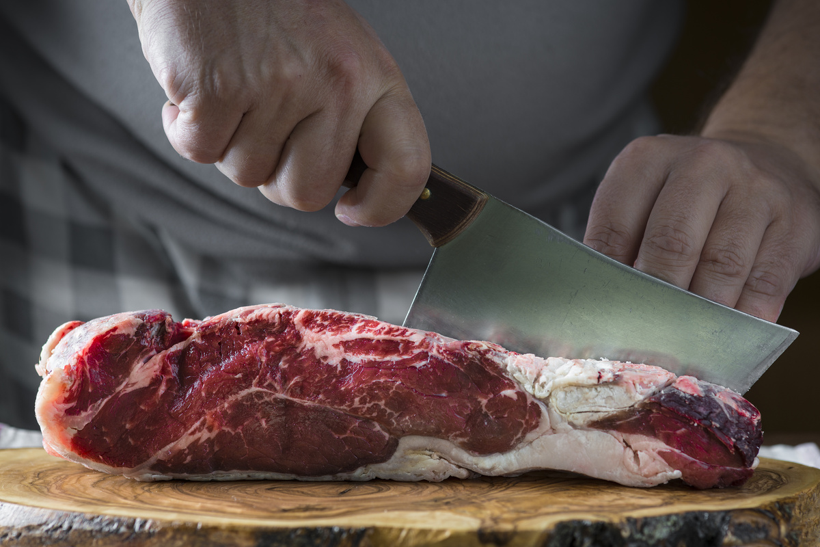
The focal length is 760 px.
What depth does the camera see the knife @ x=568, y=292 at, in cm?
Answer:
29.5 centimeters
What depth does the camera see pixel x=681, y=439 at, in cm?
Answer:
26.2 centimeters
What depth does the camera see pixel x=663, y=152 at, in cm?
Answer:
34.1 centimeters
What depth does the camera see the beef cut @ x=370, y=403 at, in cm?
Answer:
27.3 centimeters
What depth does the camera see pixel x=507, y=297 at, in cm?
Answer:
30.2 centimeters
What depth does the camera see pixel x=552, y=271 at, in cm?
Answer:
29.6 centimeters
